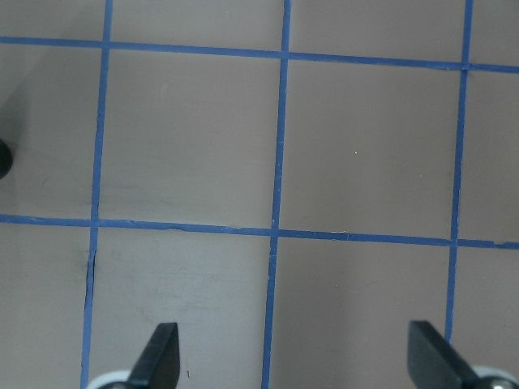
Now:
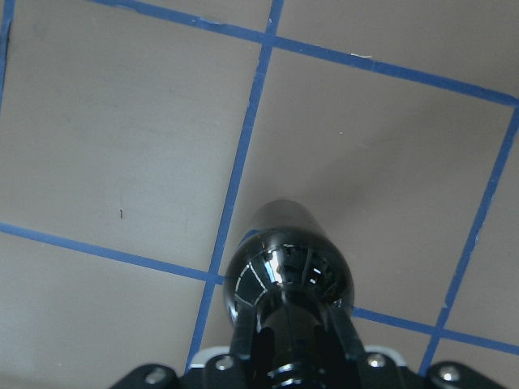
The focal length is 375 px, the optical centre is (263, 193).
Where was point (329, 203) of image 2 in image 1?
[339, 336]
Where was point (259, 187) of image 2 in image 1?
[286, 335]
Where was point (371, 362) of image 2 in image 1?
on the gripper
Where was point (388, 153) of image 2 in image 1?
[372, 293]
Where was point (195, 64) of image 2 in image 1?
[227, 257]
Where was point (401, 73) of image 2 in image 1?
[367, 238]
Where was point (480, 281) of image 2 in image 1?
hidden
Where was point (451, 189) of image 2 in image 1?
[422, 310]
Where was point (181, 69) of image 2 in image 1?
[218, 262]
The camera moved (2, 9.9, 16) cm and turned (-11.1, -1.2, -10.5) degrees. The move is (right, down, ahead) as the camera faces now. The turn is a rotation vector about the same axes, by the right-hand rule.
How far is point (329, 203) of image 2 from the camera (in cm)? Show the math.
Match in image 1: (339, 336)
Lens distortion: small
Corrected for the turn = (339, 336) rotated by (11.1, 1.2, 10.5) degrees = (323, 270)
Shift in y = 270 - 203 = 67 px
Pixels from centre = 270 - 193 = 77 px
Depth = (focal length * move down - pixels from centre * move ahead) / shift = (375 * 9.9 - 77 * 16) / 67 = (3712.5 - 1232) / 67 = 2480.5 / 67 = 37.0 cm
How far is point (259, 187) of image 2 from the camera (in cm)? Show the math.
Match in image 1: (286, 335)
Lens distortion: small
Corrected for the turn = (286, 335) rotated by (11.1, 1.2, 10.5) degrees = (274, 260)
Shift in y = 260 - 187 = 73 px
Pixels from centre = 260 - 193 = 67 px
Depth = (focal length * move down - pixels from centre * move ahead) / shift = (375 * 9.9 - 67 * 16) / 73 = (3712.5 - 1072) / 73 = 2640.5 / 73 = 36.2 cm
